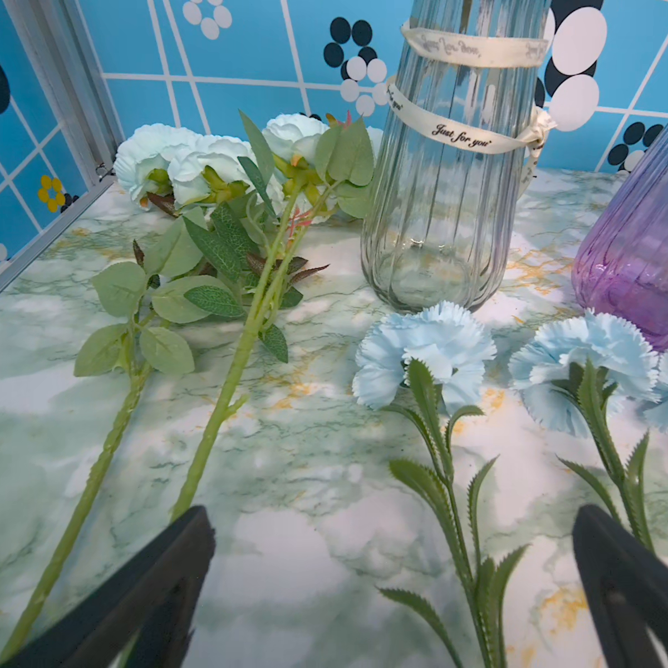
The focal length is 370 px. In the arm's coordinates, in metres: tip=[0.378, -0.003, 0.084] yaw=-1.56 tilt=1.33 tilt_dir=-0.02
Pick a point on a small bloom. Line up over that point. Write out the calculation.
Small bloom: pixel (430, 347)
Where the gripper would land: (367, 610)
Gap right in the picture ≈ 0.024 m
Gap up in the picture ≈ 0.086 m
Picture right, in the arm's axes = (cos(yaw), sin(yaw)) = (cos(-1.56), sin(-1.56)) = (0.011, -1.000)
Picture up, in the arm's axes = (-sin(yaw), cos(yaw)) = (1.000, 0.011)
Move = gap right * picture right + gap up * picture up = 0.024 * (0.011, -1.000) + 0.086 * (1.000, 0.011) = (0.086, -0.023) m
Target = tip + move = (0.378, -0.003) + (0.086, -0.023) = (0.464, -0.026) m
Distance to move = sqrt(0.086^2 + (-0.023)^2) = 0.089 m
Lined up to begin with (within 0.02 m)? 0.089 >= 0.02, so no
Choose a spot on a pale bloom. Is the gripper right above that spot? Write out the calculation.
Pale bloom: pixel (180, 162)
Where the gripper would land: (367, 610)
Gap right in the picture ≈ -0.147 m
Gap up in the picture ≈ 0.232 m
Picture right, in the arm's axes = (cos(yaw), sin(yaw)) = (cos(-1.56), sin(-1.56)) = (0.011, -1.000)
Picture up, in the arm's axes = (-sin(yaw), cos(yaw)) = (1.000, 0.011)
Move = gap right * picture right + gap up * picture up = -0.147 * (0.011, -1.000) + 0.232 * (1.000, 0.011) = (0.230, 0.150) m
Target = tip + move = (0.378, -0.003) + (0.230, 0.150) = (0.608, 0.147) m
Distance to move = sqrt(0.230^2 + 0.150^2) = 0.275 m
Lined up (within 0.02 m)? 0.275 >= 0.02, so no
